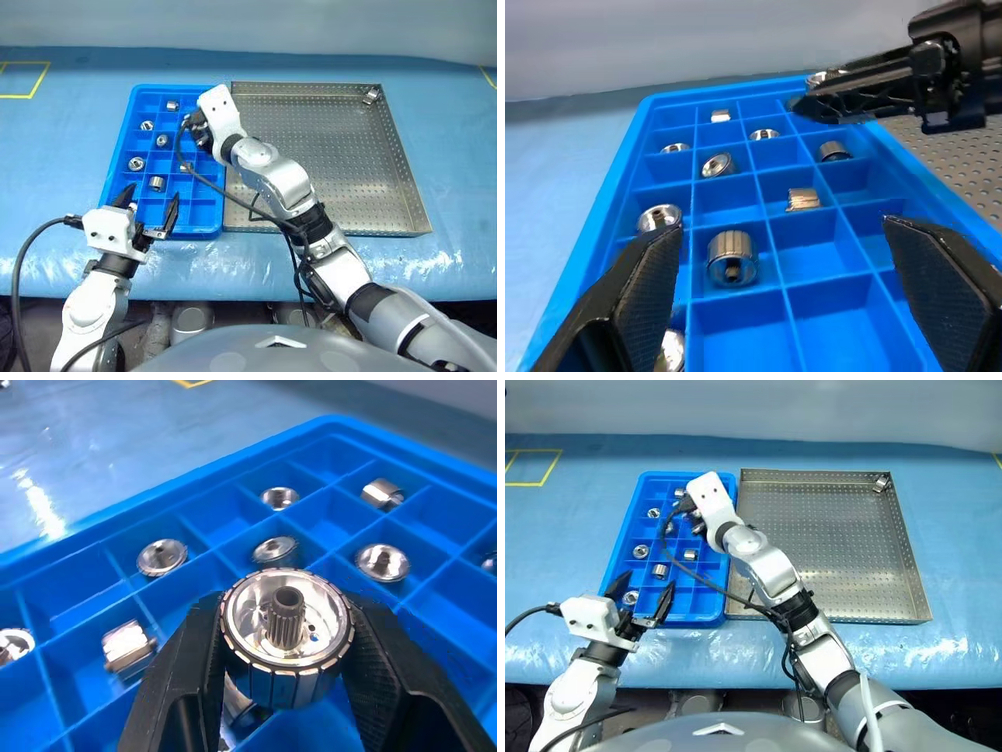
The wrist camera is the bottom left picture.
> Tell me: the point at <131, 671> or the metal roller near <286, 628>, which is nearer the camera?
the metal roller near <286, 628>
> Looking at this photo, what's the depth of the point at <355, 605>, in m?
about 0.082 m
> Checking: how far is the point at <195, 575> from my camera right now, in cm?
about 19.4 cm
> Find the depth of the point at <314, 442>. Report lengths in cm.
about 26.1 cm
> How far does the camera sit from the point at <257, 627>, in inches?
about 3.2 in
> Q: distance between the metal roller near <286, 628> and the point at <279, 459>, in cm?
about 20.4 cm
